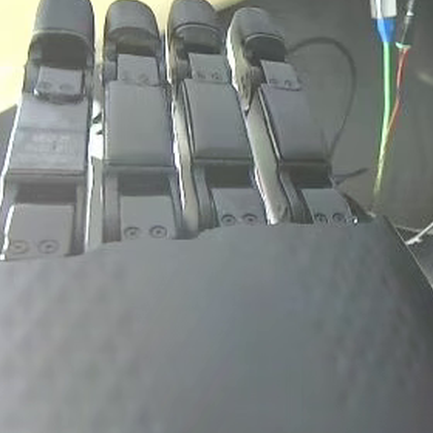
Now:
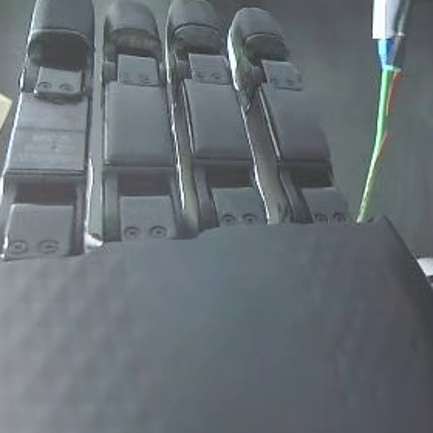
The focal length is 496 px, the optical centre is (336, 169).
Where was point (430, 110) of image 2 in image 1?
[422, 64]
